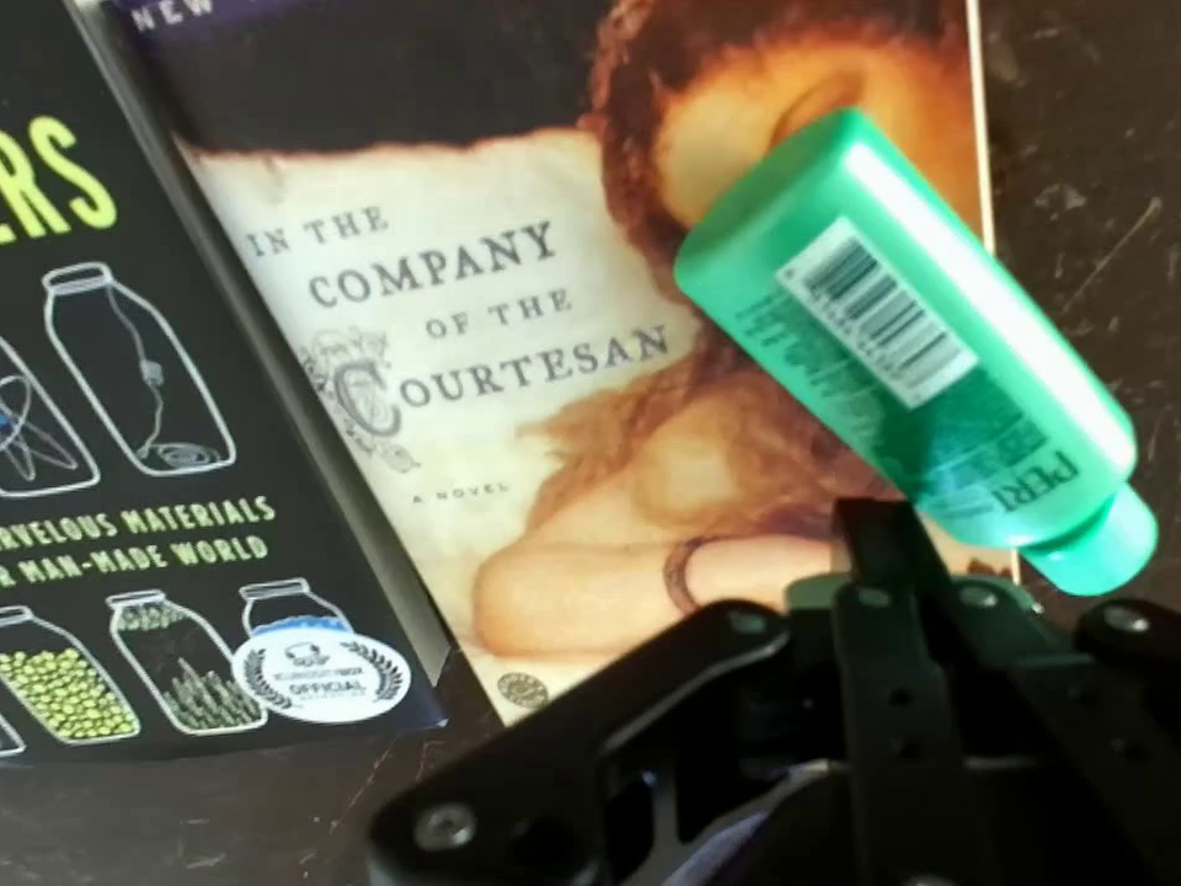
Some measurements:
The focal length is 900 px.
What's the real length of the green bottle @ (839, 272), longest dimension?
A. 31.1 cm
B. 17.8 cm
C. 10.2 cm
C
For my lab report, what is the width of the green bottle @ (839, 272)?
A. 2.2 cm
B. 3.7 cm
B
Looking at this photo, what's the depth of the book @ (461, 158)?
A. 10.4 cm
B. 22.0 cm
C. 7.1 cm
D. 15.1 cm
D
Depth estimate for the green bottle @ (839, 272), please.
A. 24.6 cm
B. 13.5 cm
B
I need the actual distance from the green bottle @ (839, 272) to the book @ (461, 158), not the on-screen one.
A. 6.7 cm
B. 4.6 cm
A
